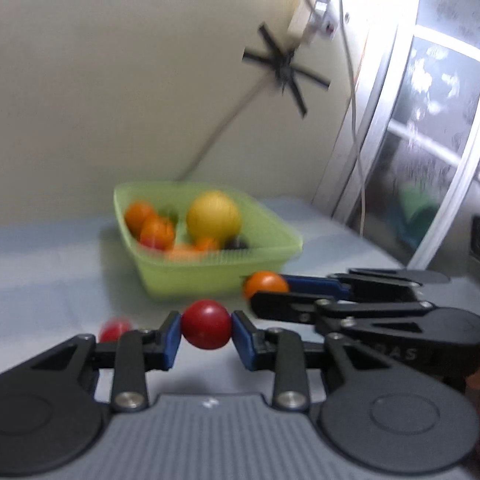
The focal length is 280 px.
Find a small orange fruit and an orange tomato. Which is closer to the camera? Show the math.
Small orange fruit: at (137, 214), depth ≈ 30.6 cm
Orange tomato: at (262, 280), depth ≈ 18.4 cm
Compare the depths: 18.4 < 30.6
Answer: orange tomato
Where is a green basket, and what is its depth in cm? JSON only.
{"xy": [219, 272], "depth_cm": 23.7}
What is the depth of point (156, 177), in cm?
39.0
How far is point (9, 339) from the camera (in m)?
0.165
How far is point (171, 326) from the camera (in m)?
0.126
